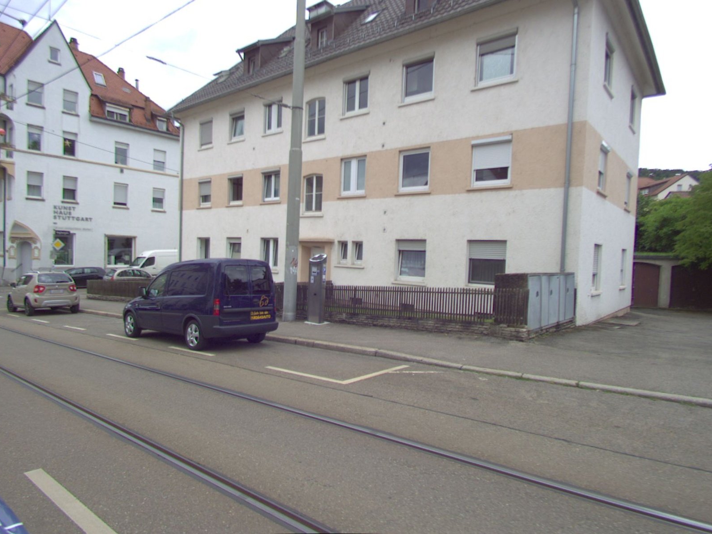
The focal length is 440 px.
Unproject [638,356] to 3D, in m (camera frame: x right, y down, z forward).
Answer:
(4.51, 1.39, 7.41)

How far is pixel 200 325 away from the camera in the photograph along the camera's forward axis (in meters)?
8.15

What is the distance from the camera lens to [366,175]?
51.6ft

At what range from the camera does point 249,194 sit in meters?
19.8

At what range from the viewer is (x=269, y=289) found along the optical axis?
29.6 ft

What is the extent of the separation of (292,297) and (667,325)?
11589 mm

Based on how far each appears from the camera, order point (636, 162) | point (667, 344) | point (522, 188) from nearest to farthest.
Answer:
point (667, 344)
point (522, 188)
point (636, 162)

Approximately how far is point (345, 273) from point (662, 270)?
16.2 metres

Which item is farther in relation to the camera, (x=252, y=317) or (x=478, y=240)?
(x=478, y=240)

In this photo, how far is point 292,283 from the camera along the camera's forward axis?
1183 cm

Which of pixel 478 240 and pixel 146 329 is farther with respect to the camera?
pixel 478 240

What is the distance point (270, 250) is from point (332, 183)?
14.4ft

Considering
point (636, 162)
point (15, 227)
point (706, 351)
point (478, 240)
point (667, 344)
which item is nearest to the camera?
point (706, 351)

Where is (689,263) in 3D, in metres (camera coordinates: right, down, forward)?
(15.39, -0.18, 21.54)

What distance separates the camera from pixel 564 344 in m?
8.46

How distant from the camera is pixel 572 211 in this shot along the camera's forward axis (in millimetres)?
11743

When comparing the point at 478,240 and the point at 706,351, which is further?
the point at 478,240

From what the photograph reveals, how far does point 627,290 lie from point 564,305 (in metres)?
9.35

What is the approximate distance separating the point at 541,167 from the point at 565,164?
57 cm

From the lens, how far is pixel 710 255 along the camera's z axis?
2010 centimetres

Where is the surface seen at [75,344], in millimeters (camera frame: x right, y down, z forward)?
(-6127, 1643, 9347)

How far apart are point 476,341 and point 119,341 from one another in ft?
25.3

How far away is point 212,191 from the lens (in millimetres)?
21530
